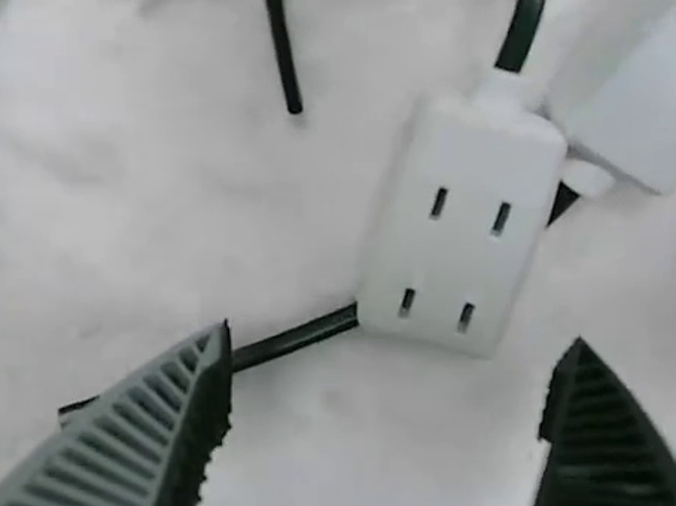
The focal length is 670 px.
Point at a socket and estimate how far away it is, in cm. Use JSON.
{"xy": [456, 231], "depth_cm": 14.0}
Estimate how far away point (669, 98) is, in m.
0.124
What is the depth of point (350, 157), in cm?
14.8
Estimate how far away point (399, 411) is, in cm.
17.7
